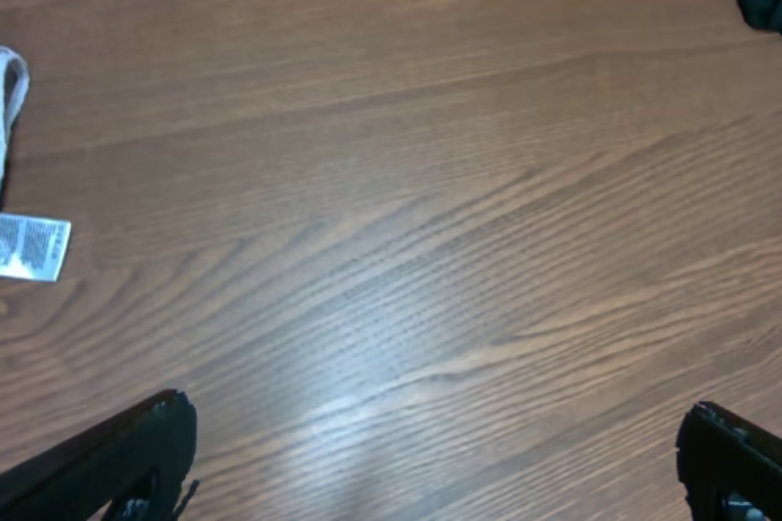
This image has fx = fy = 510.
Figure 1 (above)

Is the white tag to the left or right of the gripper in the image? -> left
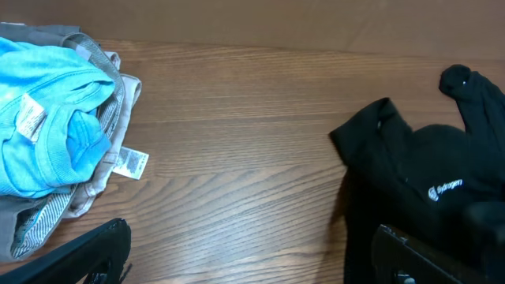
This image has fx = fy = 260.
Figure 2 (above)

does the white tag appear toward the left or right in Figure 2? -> left
